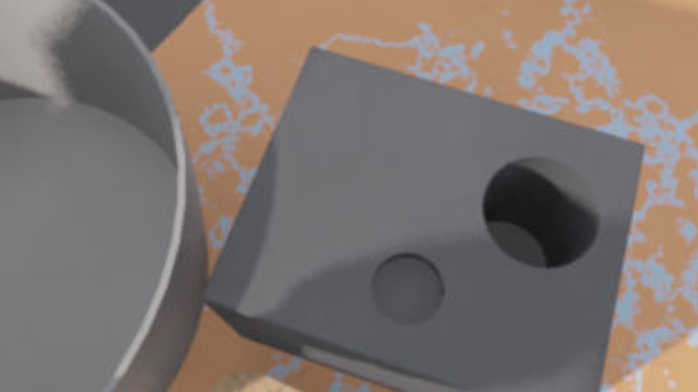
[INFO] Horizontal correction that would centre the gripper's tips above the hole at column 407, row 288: 39 mm
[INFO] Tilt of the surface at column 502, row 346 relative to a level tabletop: 0°
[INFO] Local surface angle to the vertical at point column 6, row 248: 90°
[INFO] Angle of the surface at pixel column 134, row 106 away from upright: 9°
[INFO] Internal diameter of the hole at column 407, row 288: 17 mm
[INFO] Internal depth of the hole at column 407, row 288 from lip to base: 5 mm
